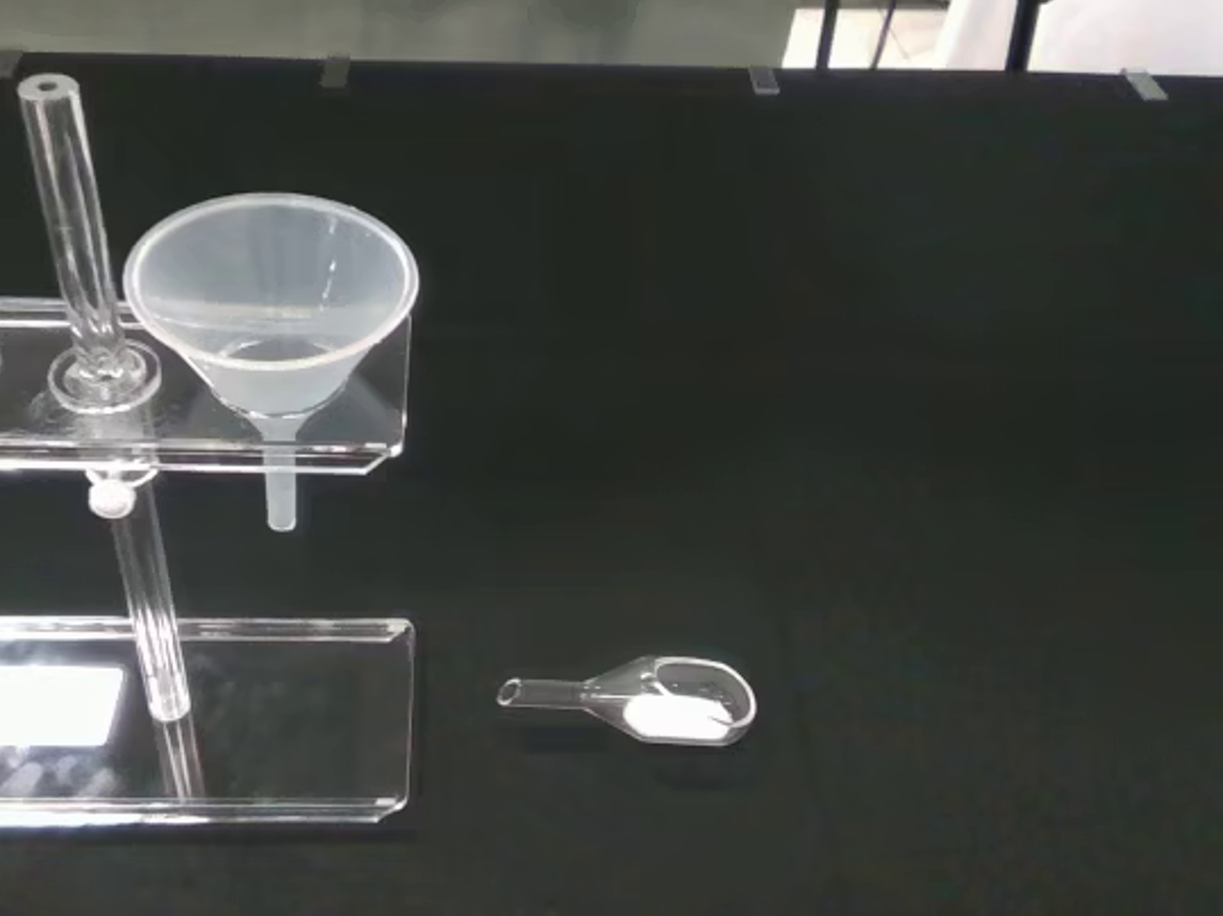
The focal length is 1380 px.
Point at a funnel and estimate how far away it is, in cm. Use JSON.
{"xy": [271, 289], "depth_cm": 46.0}
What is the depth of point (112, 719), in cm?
56.8
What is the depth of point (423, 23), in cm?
125.7
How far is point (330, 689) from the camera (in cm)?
58.4
